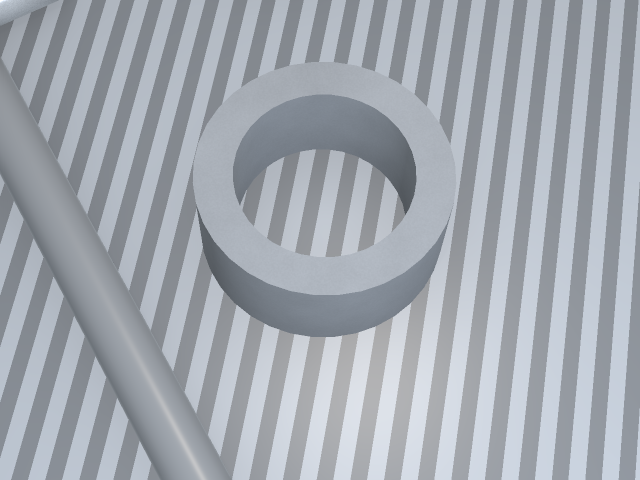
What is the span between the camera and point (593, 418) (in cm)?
50.3

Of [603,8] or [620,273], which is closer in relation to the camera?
[620,273]

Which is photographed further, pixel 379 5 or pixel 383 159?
pixel 379 5

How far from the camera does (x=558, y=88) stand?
57.1cm

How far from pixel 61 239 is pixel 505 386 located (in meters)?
0.198

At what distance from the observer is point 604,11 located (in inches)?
23.24

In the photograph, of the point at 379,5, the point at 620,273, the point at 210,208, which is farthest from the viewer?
the point at 379,5

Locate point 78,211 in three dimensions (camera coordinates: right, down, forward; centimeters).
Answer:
(-10.4, -1.2, 51.5)

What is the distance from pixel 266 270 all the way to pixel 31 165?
0.121 meters

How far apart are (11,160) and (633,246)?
10.94 inches

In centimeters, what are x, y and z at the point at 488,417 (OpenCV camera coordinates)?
(7.1, 7.5, 50.2)

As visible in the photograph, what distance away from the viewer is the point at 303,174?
0.548 metres

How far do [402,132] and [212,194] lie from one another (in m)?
0.084

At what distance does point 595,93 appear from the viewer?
57.0 centimetres

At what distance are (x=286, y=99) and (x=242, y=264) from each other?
79mm

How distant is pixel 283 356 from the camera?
511mm

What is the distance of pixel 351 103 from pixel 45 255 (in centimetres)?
14.6

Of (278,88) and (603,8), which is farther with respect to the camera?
(603,8)

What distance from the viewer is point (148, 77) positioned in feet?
1.865

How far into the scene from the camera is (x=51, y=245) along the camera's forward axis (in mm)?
505

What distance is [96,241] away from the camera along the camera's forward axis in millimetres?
510

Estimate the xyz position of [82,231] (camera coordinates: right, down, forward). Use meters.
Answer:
(-0.101, -0.004, 0.508)

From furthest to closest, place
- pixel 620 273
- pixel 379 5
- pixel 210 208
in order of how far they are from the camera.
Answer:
pixel 379 5, pixel 620 273, pixel 210 208
